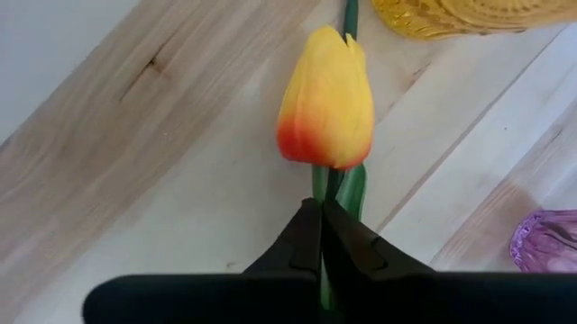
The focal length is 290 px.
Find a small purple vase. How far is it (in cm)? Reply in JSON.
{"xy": [544, 241], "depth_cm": 16.3}
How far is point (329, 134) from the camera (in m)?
0.093
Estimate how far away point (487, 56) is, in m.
0.136
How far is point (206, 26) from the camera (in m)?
0.097
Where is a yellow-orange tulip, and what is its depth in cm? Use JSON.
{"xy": [325, 126], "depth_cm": 9.2}
